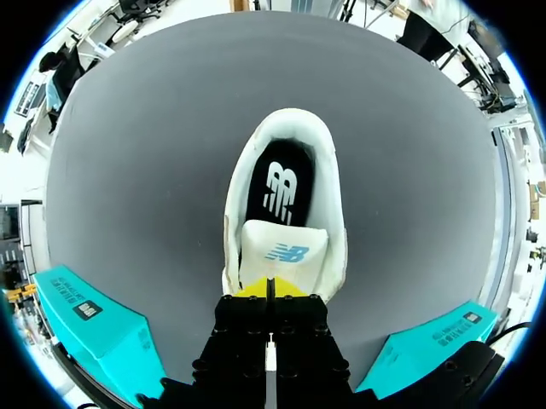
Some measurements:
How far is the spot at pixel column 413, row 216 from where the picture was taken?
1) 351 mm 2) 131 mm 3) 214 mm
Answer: 3)
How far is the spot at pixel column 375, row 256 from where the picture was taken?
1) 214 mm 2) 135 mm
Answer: 1)
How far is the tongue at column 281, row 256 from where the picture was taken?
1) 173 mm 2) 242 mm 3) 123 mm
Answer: 3)
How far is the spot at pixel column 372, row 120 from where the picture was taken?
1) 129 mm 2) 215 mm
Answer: 2)
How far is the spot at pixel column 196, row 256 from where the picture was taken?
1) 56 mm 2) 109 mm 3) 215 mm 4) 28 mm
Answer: 3)
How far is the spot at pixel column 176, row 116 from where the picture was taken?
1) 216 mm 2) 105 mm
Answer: 1)
